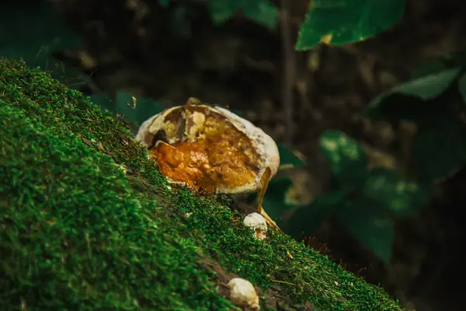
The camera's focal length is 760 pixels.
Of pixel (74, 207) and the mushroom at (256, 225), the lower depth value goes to pixel (74, 207).
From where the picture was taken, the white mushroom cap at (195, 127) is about 13.7in away.
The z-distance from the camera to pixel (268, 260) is 12.0in.
